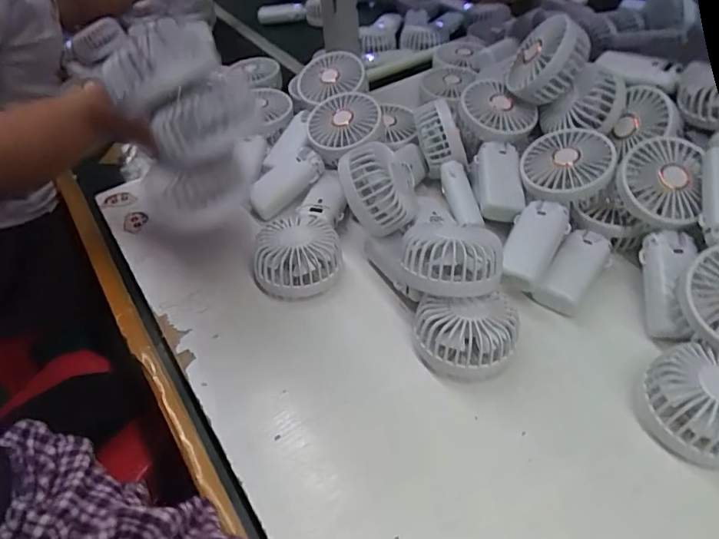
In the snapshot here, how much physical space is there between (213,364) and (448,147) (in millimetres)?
342

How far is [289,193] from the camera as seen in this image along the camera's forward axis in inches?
23.30

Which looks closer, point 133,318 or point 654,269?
point 654,269

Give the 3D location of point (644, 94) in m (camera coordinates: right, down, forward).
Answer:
(0.299, -0.184, 0.544)

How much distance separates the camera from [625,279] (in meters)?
0.509

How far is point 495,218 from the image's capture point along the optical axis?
540 mm

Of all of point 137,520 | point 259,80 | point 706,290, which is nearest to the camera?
point 137,520

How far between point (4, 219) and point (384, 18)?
79.1cm

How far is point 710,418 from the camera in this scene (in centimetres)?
36.1

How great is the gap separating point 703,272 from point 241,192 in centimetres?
37.7

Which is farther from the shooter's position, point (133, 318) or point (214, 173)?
point (133, 318)

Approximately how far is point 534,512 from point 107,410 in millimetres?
653

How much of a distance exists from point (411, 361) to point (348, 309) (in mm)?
85

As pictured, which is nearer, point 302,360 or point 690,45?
point 302,360

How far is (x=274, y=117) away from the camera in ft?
2.270

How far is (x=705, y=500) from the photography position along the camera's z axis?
0.368 m

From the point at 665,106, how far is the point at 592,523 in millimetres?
407

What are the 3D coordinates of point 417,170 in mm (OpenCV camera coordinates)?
(69, -118, 617)

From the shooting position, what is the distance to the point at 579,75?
55.2cm

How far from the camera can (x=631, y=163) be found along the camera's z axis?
489 mm

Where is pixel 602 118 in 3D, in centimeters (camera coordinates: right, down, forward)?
(26.1, -16.2, 55.6)

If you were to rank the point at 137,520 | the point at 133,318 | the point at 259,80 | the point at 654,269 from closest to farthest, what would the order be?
the point at 137,520
the point at 654,269
the point at 133,318
the point at 259,80

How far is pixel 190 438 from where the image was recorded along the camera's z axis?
1.419 ft
